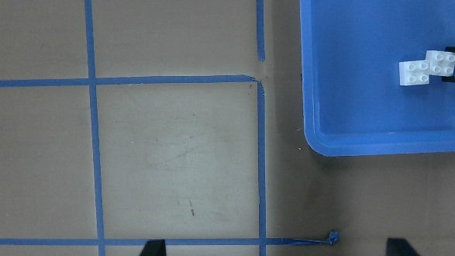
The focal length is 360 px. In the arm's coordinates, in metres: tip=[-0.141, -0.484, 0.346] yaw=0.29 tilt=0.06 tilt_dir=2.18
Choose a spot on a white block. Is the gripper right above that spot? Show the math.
White block: pixel (414, 71)
Going straight down, the gripper lands at: (265, 140)
Error right in the image: about 0.198 m
Error up in the image: about 0.091 m
Image right, in the arm's axes = (cos(yaw), sin(yaw)) = (cos(0.29), sin(0.29)) = (0.958, 0.286)
Image up, in the arm's axes = (-sin(yaw), cos(yaw)) = (-0.286, 0.958)
Move = error right * image right + error up * image up = 0.198 * (0.958, 0.286) + 0.091 * (-0.286, 0.958) = (0.164, 0.144) m
Goal = tip + move = (-0.141, -0.484) + (0.164, 0.144) = (0.023, -0.340) m
Distance to move = sqrt(0.164^2 + 0.144^2) = 0.218 m
Lined up (within 0.02 m)? 0.218 >= 0.02, so no
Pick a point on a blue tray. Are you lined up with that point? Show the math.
Blue tray: pixel (380, 7)
Going straight down, the gripper lands at: (265, 140)
Error right in the image: about 0.159 m
Error up in the image: about 0.180 m
Image right, in the arm's axes = (cos(yaw), sin(yaw)) = (cos(0.29), sin(0.29)) = (0.958, 0.286)
Image up, in the arm's axes = (-sin(yaw), cos(yaw)) = (-0.286, 0.958)
Move = error right * image right + error up * image up = 0.159 * (0.958, 0.286) + 0.180 * (-0.286, 0.958) = (0.101, 0.218) m
Goal = tip + move = (-0.141, -0.484) + (0.101, 0.218) = (-0.040, -0.266) m
Distance to move = sqrt(0.101^2 + 0.218^2) = 0.240 m
Lined up (within 0.02 m)? 0.240 >= 0.02, so no
